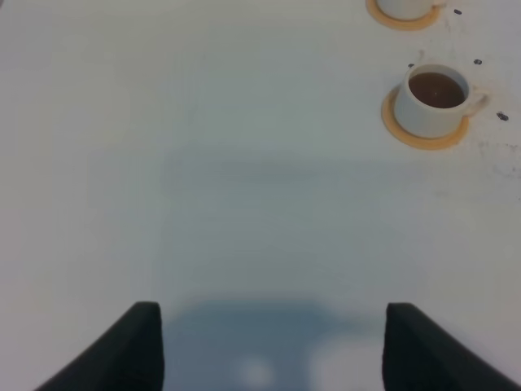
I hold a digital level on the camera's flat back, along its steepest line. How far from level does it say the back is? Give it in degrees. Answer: roughly 33°
